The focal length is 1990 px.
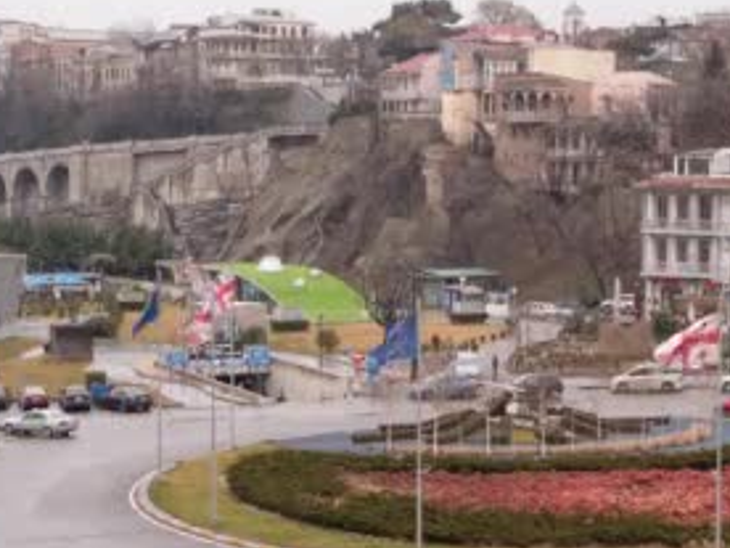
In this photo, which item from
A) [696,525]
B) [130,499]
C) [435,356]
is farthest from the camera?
[435,356]

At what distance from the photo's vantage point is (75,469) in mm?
54883

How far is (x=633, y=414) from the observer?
60.8 metres

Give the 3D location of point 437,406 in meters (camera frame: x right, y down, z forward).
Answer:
(2.15, 3.92, 59.14)

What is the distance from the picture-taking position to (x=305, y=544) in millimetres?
42040

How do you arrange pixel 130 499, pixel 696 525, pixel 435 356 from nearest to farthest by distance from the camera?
pixel 696 525 < pixel 130 499 < pixel 435 356

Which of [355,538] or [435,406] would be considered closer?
[355,538]

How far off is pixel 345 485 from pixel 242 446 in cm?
1149

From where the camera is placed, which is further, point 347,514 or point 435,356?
point 435,356

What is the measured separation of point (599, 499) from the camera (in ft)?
144

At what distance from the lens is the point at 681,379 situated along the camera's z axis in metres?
69.6

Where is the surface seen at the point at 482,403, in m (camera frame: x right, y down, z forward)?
(3.56, 3.92, 60.23)

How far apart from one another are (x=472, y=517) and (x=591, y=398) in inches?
993

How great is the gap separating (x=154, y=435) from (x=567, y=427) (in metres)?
14.3

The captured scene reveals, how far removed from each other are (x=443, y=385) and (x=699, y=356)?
22.0 meters

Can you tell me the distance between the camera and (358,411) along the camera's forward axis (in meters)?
67.1

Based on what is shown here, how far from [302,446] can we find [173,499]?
26.0 feet

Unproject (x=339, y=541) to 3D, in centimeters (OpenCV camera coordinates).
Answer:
(-53, 563, 4214)

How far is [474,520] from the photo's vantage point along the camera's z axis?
138 feet

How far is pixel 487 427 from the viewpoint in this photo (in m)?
52.8

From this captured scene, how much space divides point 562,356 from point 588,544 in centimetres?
3752

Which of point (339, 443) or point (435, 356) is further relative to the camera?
point (435, 356)

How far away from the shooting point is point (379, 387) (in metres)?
71.9
